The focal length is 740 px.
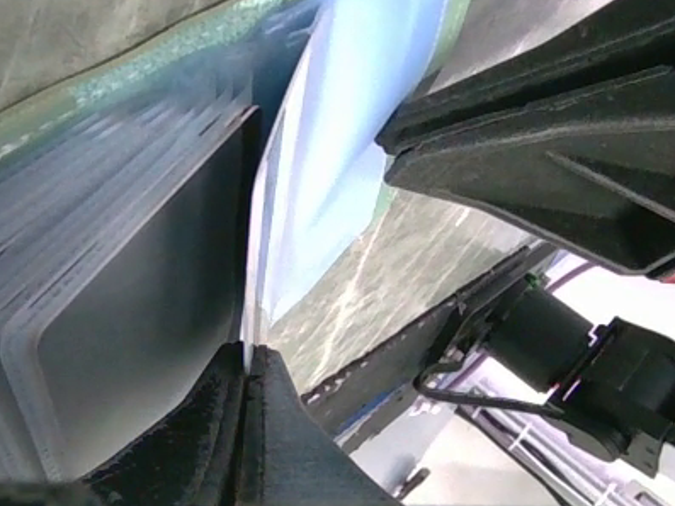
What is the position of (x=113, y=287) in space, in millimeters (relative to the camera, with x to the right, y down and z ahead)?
(-37, 6, 118)

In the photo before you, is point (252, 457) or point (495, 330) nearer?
point (252, 457)

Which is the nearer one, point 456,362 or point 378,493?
point 378,493

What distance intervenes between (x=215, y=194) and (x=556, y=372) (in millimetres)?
420

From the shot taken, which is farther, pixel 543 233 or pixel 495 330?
pixel 495 330

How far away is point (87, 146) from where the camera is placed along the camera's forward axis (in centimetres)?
10.4

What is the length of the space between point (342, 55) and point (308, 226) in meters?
0.05

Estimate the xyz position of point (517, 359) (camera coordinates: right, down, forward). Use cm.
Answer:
(12.4, 7.4, 51.7)

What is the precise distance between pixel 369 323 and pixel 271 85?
195mm

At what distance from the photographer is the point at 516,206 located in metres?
0.19

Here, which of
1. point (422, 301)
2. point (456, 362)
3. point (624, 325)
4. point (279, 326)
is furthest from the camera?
point (624, 325)

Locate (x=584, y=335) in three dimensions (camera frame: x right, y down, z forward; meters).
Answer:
(0.166, 0.056, 0.507)

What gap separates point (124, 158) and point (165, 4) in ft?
0.08

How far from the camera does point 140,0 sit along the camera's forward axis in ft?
0.34

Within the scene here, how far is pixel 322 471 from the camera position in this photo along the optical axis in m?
0.08

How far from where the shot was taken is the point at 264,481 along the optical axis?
0.08 meters

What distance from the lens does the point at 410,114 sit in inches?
7.05

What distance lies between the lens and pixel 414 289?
13.41 inches

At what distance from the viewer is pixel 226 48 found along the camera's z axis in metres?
0.12

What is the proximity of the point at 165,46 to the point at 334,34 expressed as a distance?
0.04 meters

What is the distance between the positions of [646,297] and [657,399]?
1.067 feet

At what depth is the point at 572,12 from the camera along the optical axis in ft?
0.89

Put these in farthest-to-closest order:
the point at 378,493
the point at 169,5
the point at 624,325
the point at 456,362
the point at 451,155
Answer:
the point at 624,325 > the point at 456,362 > the point at 451,155 > the point at 169,5 > the point at 378,493
